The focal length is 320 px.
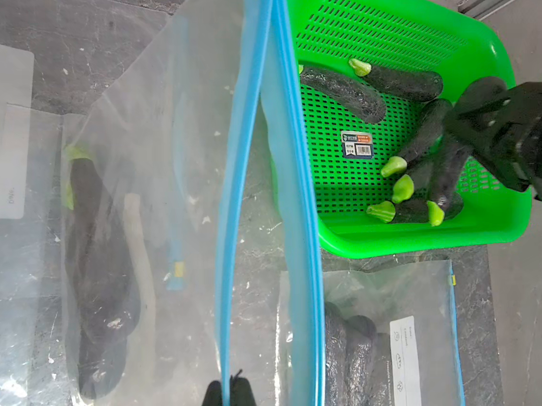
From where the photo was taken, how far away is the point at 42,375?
234mm

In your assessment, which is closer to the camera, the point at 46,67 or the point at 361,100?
the point at 46,67

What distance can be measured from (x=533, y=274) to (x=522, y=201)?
0.684 ft

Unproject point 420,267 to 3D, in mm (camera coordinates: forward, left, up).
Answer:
(490, -209, -88)

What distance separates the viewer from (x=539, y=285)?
60.0cm

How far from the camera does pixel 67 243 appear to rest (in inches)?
10.17

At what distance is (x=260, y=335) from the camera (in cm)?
34.0

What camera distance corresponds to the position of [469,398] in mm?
515

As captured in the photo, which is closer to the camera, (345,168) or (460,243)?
(460,243)

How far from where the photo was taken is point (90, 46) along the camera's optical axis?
0.972 ft

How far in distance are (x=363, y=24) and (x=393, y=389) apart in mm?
402

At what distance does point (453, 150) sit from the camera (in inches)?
15.30

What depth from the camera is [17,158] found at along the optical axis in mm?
249

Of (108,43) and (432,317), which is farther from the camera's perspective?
(432,317)

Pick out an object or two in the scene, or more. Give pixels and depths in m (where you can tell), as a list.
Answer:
- zip-top bag (169,146)
- green basket (417,239): 0.347 m

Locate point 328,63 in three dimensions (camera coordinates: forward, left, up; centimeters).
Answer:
(44.8, -7.1, 17.0)

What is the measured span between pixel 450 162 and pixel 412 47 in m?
0.17

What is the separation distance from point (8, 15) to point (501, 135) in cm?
44.8
